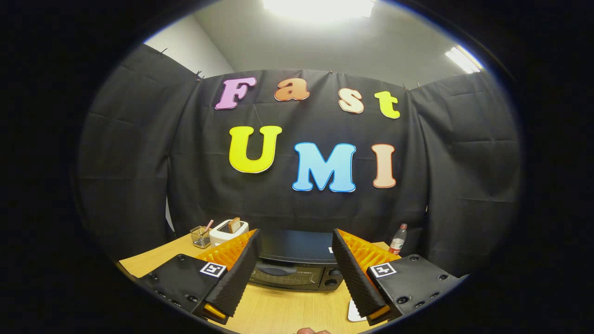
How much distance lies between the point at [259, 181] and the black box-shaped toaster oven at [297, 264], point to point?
55.6 centimeters
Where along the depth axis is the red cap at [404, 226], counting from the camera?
50.0 centimeters
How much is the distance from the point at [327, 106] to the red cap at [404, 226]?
87.0 centimeters
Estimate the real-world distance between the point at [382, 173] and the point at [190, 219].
125.7 centimeters
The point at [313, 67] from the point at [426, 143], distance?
119.8 centimeters
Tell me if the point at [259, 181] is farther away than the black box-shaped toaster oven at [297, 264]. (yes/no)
yes
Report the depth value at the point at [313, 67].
103.9 centimeters
